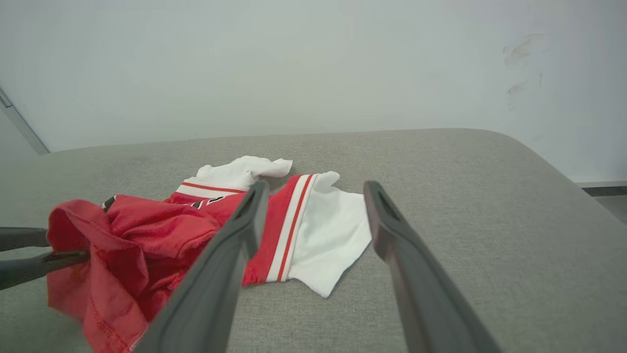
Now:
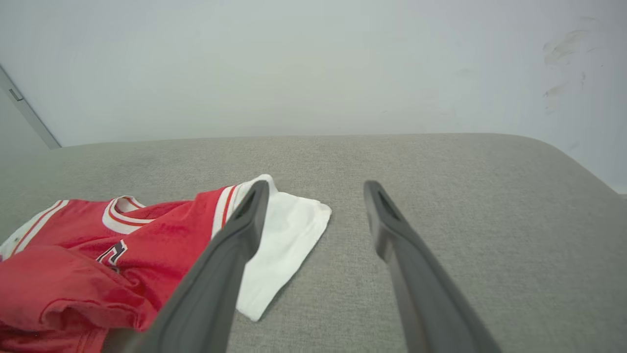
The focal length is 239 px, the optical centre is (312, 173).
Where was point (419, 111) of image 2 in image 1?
[394, 110]
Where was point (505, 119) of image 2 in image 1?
[473, 116]
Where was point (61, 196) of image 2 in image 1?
[59, 195]
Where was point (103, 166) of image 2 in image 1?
[97, 166]
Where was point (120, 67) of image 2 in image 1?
[110, 73]
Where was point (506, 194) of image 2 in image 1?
[464, 178]
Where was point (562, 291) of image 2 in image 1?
[505, 252]
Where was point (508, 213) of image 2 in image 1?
[464, 193]
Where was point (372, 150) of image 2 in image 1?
[350, 145]
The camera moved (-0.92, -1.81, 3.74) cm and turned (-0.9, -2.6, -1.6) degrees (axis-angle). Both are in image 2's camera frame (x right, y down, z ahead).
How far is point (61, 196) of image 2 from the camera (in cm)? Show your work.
Same point in image 1: (59, 195)
Lens distortion: too large to triangulate
Depth by eye ~ 34.0 cm
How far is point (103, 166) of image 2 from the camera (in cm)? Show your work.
Same point in image 1: (97, 166)
Lens distortion: too large to triangulate
Depth by eye ~ 41.0 cm
